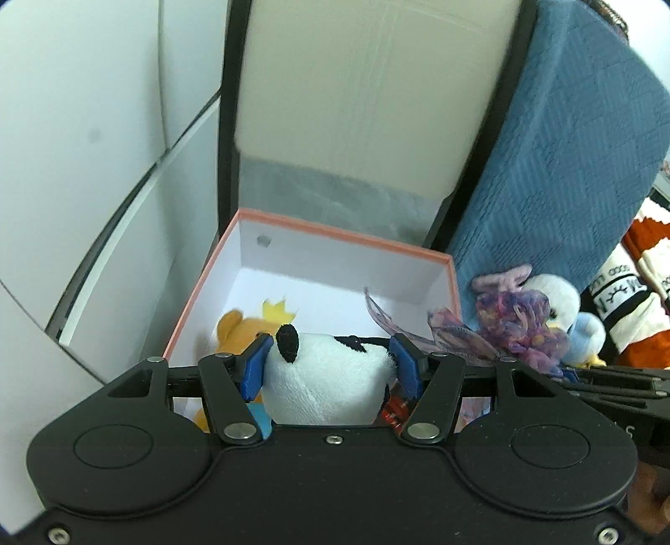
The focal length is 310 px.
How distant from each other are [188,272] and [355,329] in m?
0.467

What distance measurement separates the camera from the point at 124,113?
1.050ft

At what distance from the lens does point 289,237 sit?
0.459 metres

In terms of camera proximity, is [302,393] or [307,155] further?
[307,155]

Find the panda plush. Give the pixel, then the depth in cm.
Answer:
(327, 377), 11.6 cm

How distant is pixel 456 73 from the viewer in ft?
1.031

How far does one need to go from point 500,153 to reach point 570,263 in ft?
1.006

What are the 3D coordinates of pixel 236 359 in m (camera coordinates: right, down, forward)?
(-0.036, 0.036, 0.107)

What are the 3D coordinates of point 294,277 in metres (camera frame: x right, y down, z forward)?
(-0.067, 0.027, 0.517)

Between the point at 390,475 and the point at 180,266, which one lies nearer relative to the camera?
the point at 390,475

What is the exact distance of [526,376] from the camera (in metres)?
0.079

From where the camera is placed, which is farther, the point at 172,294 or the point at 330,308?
the point at 172,294

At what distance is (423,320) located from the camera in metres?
0.501

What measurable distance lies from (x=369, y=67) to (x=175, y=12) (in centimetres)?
33.2

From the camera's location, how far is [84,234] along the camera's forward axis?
296mm

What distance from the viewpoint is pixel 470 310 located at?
0.537 meters

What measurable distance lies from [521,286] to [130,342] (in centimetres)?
69.0

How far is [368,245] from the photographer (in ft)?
1.476
